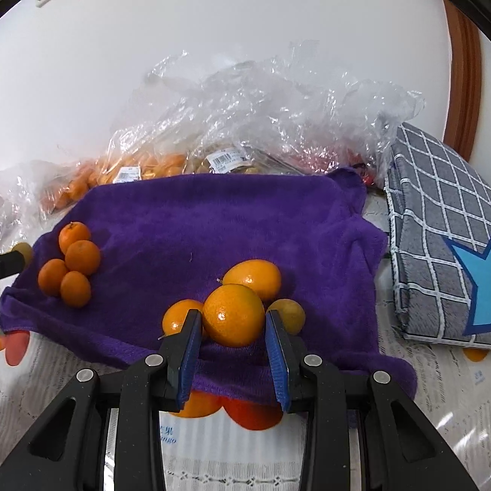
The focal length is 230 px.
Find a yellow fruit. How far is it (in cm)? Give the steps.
Location: (259, 275)
Edges: (232, 267), (280, 287)
Span in pixels = √((280 − 232)² + (287 − 267)²) = 52 px
Actual span ≈ 3.7 cm
Distance = focal length × actual span ÷ span in pixels = 230 × 3.7 ÷ 52 = 16.4 cm
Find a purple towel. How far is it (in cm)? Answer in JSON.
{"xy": [171, 236], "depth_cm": 23.8}
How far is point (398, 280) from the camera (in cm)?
15.3
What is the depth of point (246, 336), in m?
0.111
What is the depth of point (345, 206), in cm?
19.5
